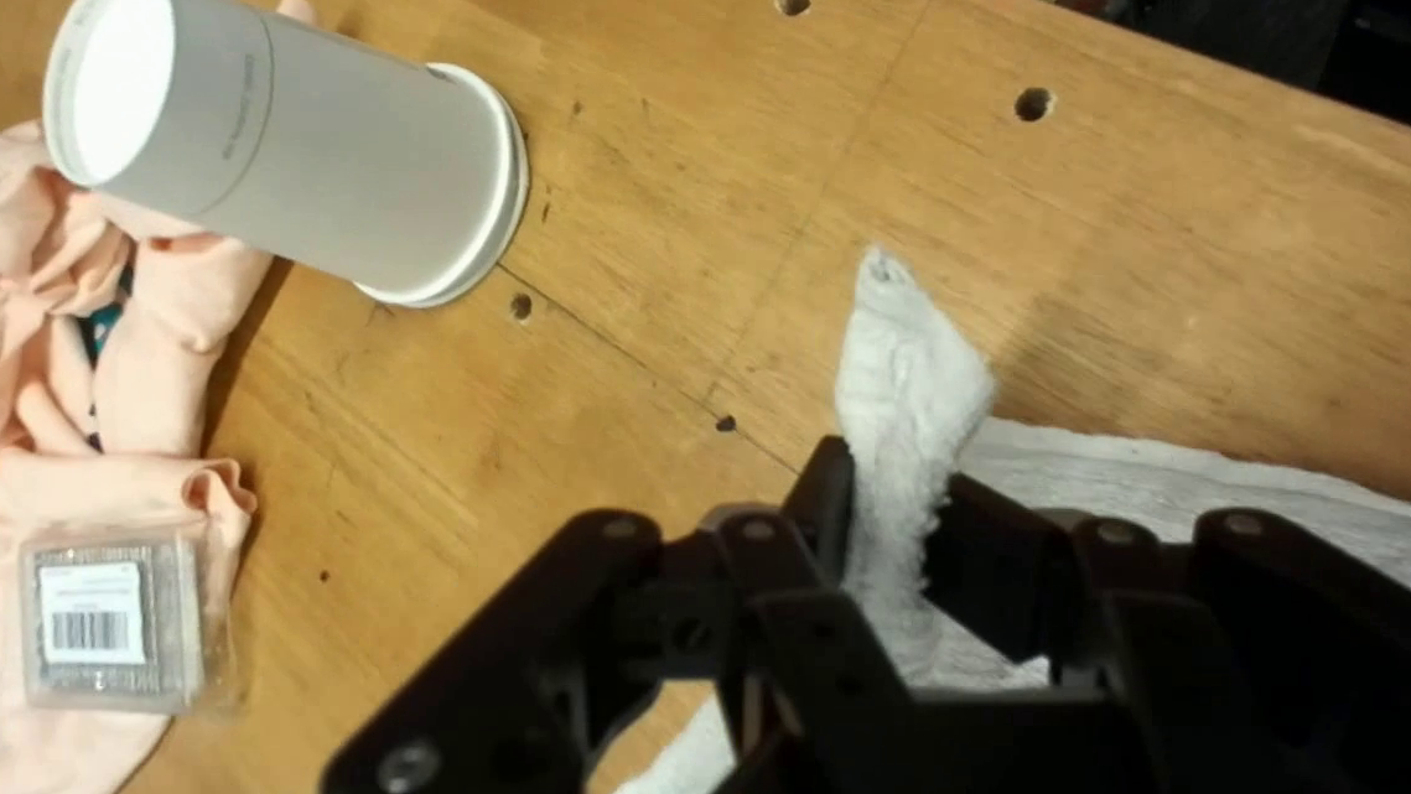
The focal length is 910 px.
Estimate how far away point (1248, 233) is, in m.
0.215
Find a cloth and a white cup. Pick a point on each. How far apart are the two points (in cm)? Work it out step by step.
Cloth: pixel (1035, 466), depth ~ 22.6 cm
White cup: pixel (335, 152), depth ~ 27.6 cm
Gap across the image ~ 21.4 cm
Depth gap = 27.6 - 22.6 = 5.0 cm
Total distance = sqrt(gap across the image**2 + depth gap**2) = sqrt(21.4**2 + 5.0**2) = 22.0 cm
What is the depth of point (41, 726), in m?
0.421
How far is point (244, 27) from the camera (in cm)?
24.9
